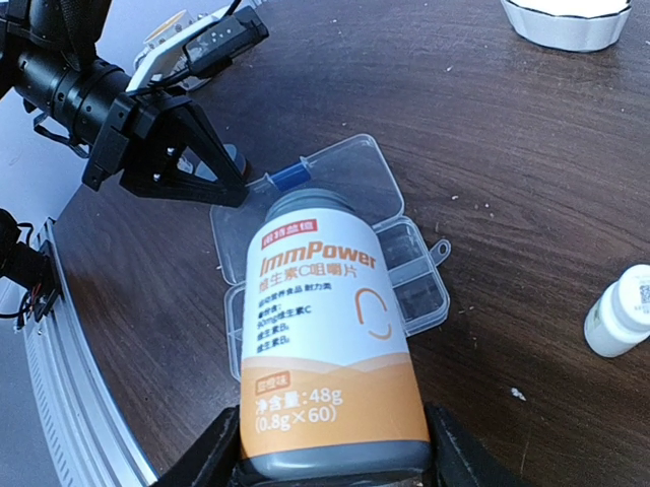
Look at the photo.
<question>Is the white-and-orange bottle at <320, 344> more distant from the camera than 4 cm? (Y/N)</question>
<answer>Y</answer>
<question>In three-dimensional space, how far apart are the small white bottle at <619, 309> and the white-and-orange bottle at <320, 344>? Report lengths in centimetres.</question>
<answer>11.7</answer>
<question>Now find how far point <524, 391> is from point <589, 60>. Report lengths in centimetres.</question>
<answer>28.5</answer>
